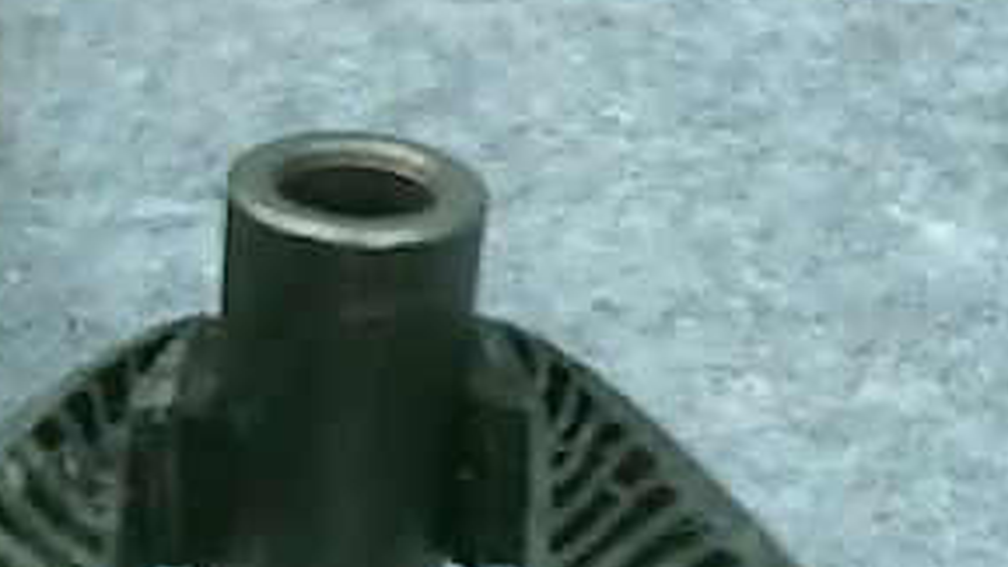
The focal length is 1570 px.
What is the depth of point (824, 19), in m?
0.222
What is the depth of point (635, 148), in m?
0.218
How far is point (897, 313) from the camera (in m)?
0.205
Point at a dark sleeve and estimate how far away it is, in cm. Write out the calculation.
Location: (344, 274)
Endpoints: (219, 385), (466, 413)
Size in pixels = √((466 − 219)² + (413 − 385)²) = 249 px
True size ≈ 1.8 cm
Distance from the camera = focal length × true size ÷ size in pixels = 1570 × 1.8 ÷ 249 = 11.3 cm
